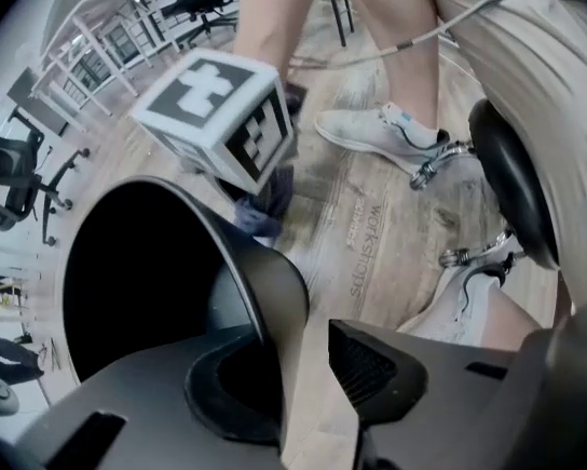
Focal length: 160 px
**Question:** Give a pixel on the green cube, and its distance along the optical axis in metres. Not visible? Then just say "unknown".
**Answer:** unknown

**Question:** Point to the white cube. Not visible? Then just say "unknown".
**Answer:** <214, 118>

